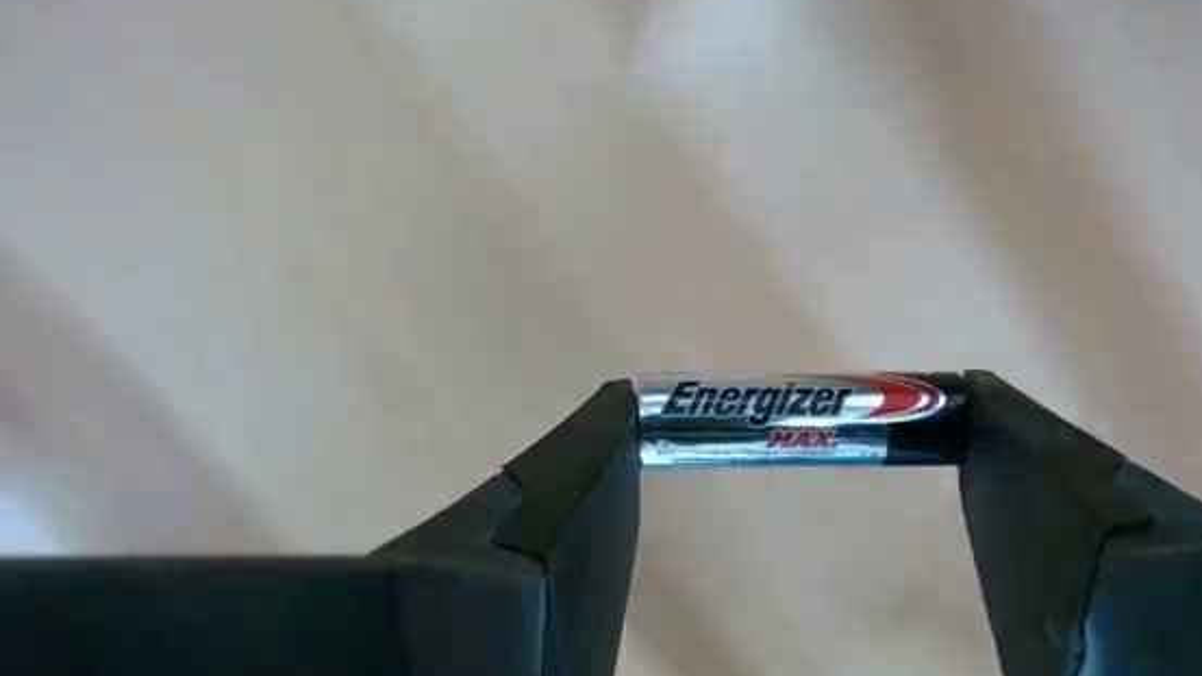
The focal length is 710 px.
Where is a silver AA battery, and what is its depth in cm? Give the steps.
Location: (718, 420)
Edges: (640, 420), (927, 420)
Span in the image = 927 - 640 = 287 px
Physical span: about 3.9 cm
Depth = focal length * physical span / span in the image = 710 * 3.9 / 287 = 9.6 cm
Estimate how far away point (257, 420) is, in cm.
16.3
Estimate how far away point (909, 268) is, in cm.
17.2
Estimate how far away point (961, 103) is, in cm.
16.5
